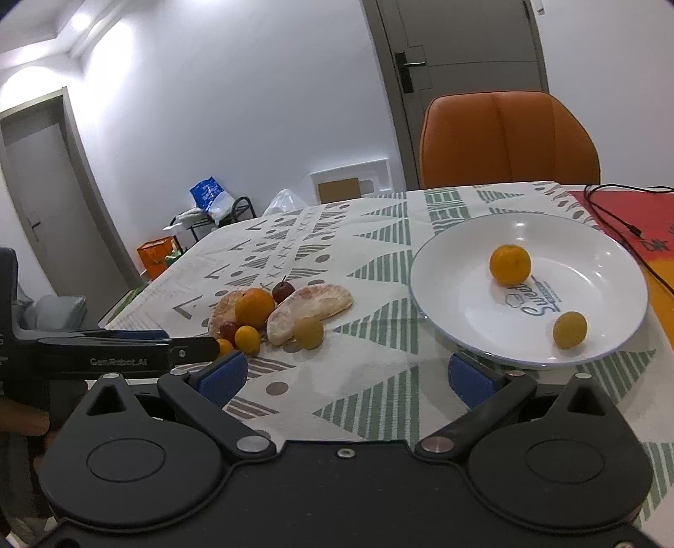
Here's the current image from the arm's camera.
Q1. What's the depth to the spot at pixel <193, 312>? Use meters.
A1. 0.357 m or so.

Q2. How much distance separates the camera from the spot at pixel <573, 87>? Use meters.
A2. Estimated at 0.921 m.

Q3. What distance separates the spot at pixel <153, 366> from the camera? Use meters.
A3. I'd estimate 0.163 m.

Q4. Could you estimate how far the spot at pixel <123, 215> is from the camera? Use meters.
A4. About 2.250 m from the camera.

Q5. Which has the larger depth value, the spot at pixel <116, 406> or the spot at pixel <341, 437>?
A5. The spot at pixel <341, 437> is deeper.

